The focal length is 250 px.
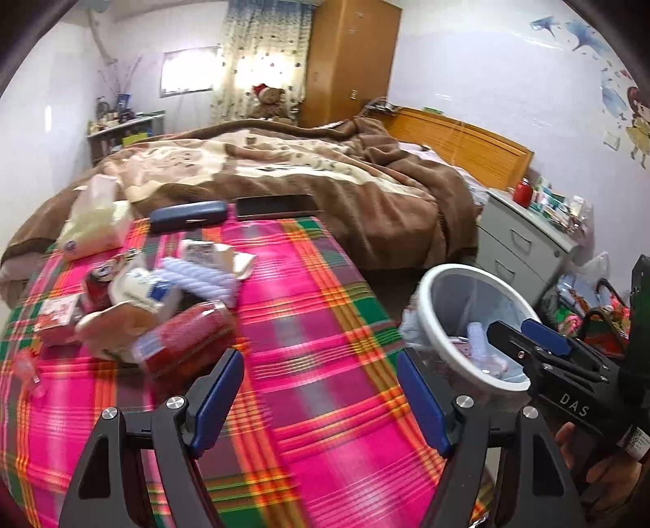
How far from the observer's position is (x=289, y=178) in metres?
0.66

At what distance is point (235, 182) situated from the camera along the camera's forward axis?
1.876 feet

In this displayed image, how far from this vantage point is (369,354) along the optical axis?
0.24 metres

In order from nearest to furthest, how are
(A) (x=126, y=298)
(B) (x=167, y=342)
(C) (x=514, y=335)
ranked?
(C) (x=514, y=335) < (B) (x=167, y=342) < (A) (x=126, y=298)

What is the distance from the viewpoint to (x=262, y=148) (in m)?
1.03

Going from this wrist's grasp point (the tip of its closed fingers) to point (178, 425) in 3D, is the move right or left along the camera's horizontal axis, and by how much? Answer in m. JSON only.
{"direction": "left", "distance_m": 0.045}

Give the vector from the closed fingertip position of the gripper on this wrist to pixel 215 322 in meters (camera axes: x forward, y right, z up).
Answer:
(0.055, -0.085, 0.005)

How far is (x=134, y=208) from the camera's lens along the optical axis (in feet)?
1.60

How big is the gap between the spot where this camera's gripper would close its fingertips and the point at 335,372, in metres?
0.10

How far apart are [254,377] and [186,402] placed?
0.454 ft

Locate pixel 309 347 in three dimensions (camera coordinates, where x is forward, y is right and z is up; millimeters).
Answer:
(235, -12, -59)

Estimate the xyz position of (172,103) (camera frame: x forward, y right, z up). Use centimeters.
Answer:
(163.3, -147.6, 178.7)

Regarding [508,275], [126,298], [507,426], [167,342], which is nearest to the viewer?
[507,426]

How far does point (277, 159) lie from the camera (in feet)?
2.93

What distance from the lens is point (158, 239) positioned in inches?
13.16

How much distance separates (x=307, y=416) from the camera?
0.596 ft

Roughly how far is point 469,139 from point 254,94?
2030mm

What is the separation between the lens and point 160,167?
777mm

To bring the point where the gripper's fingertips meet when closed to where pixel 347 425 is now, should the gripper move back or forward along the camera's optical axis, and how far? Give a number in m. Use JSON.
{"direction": "forward", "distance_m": 0.049}

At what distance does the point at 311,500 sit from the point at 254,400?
94mm

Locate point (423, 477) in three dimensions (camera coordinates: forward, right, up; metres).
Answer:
(0.145, 0.081, -0.155)

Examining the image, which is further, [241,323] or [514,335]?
[241,323]

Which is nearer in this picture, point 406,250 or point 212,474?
point 212,474

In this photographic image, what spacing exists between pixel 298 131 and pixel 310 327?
1483 millimetres

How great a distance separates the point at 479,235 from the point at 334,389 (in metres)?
0.92

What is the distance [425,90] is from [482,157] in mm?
803

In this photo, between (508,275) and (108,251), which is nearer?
(108,251)
